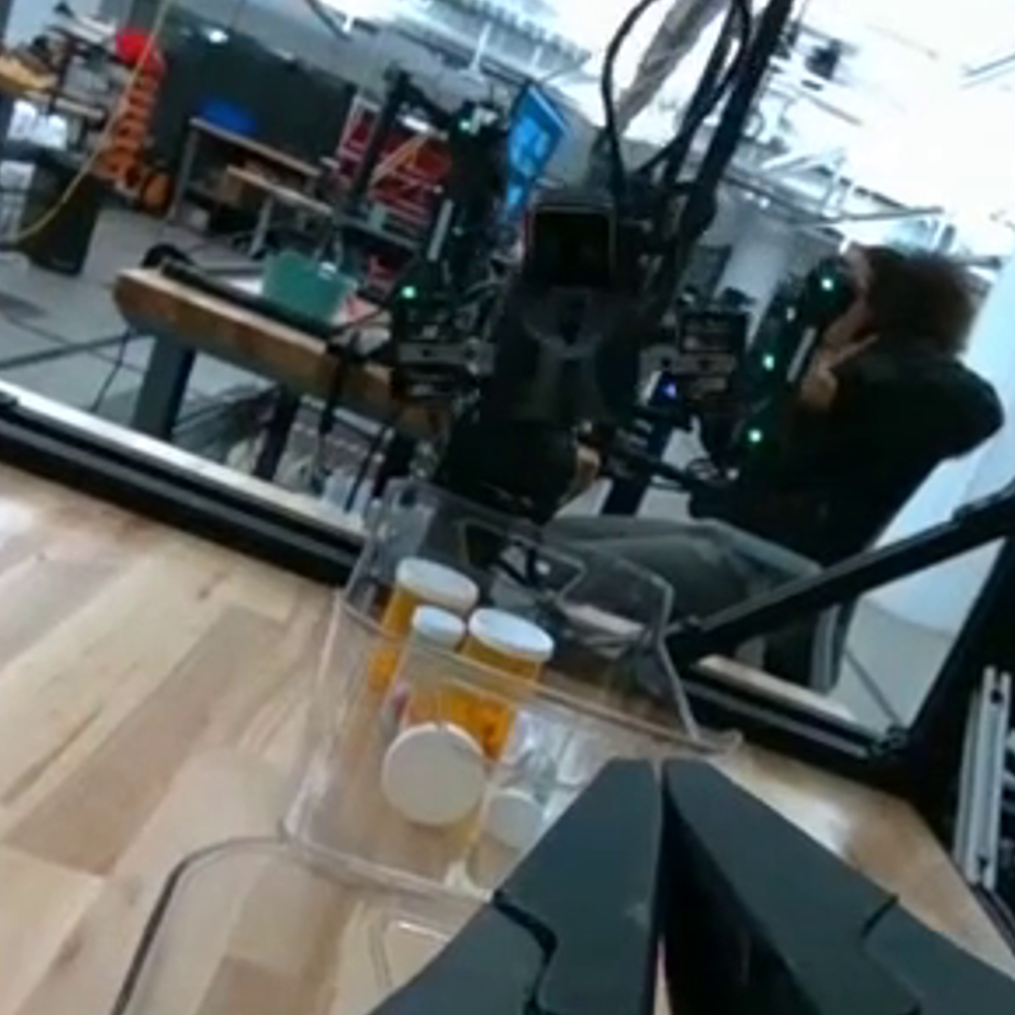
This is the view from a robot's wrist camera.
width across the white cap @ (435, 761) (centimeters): 4.5
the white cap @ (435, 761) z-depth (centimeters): 50.4
